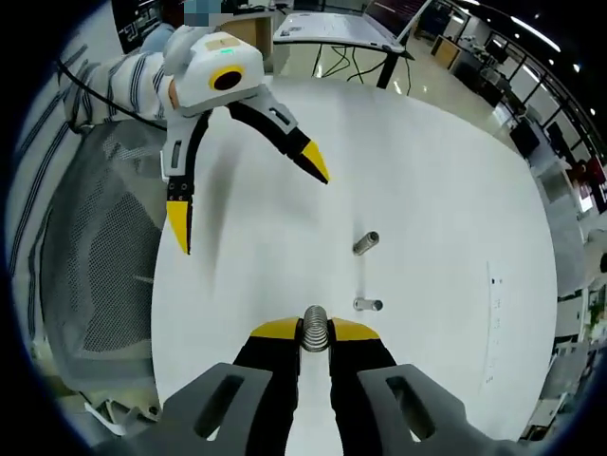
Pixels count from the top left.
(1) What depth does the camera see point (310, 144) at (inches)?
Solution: 7.6
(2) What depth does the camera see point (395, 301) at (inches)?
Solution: 9.4
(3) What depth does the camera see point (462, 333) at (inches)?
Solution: 9.0
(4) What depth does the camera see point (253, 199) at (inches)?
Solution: 10.6
